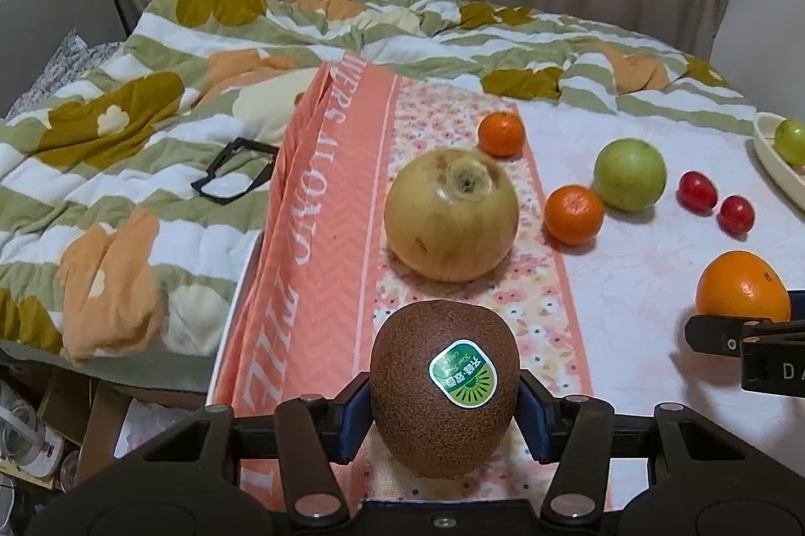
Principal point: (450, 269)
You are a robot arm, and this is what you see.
Roughly where is the brown kiwi relative to the camera, in cm? Use x right, y down, z forward for the axes and give x, y, z.
(-0.2, 2.9, 12.3)
